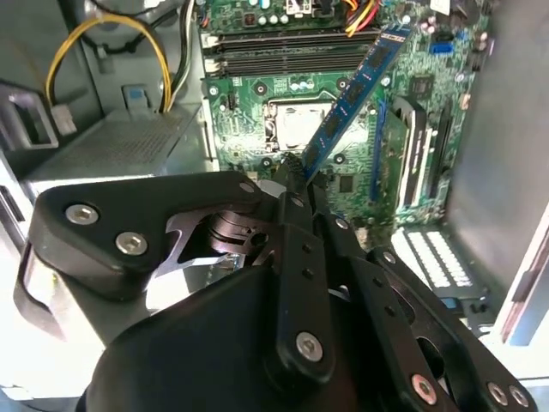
1. Which one is closer to the lens, point 464,64 or point 274,218, in this image?
Point 274,218
2. Point 454,166 — depth? A rough figure will do.
~35 cm
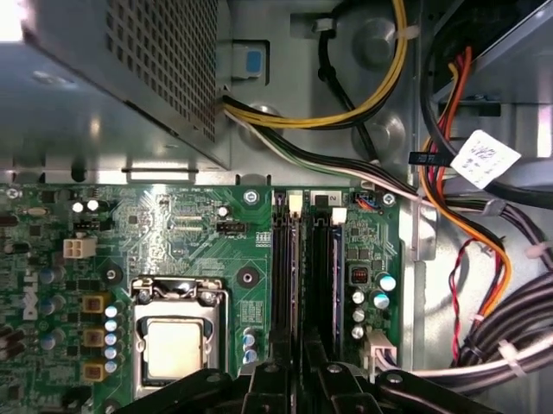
3. Which one is closer to the lens, point 23,206 or point 439,131, in this image?
Point 439,131
4. Point 253,391 — depth? A rough figure will do.
~9 cm
